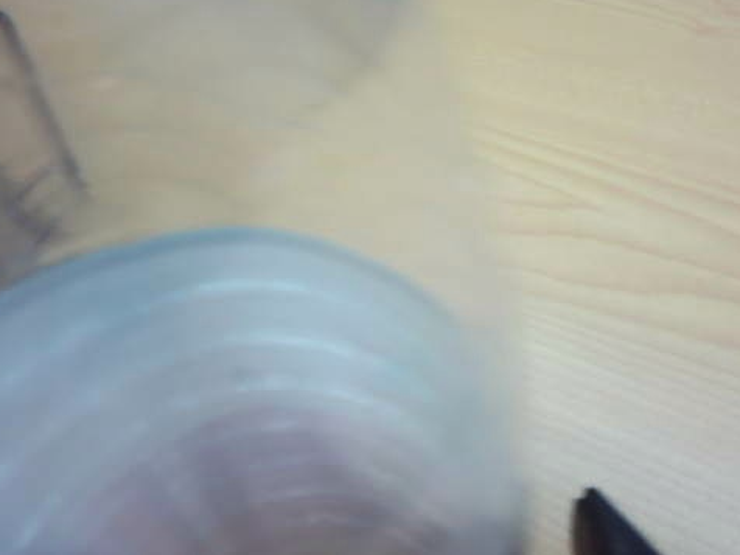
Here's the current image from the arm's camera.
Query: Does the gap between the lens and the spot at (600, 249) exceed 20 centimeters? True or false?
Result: True.
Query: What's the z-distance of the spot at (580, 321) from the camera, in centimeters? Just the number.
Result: 22.6
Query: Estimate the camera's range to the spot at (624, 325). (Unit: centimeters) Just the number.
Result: 22.2
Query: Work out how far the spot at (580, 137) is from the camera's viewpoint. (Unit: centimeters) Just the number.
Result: 29.0
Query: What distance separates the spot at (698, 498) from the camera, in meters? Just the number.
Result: 0.183
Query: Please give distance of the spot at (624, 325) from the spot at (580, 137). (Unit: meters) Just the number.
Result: 0.100
